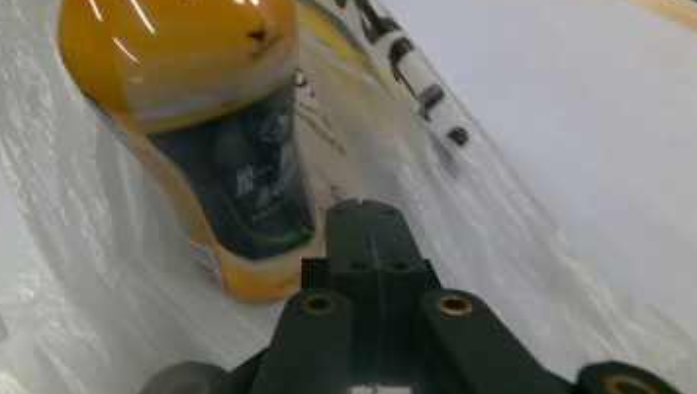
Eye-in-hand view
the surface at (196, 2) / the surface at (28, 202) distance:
19.9 cm.
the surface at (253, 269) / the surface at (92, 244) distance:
10.3 cm.
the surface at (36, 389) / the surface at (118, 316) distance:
4.1 cm.
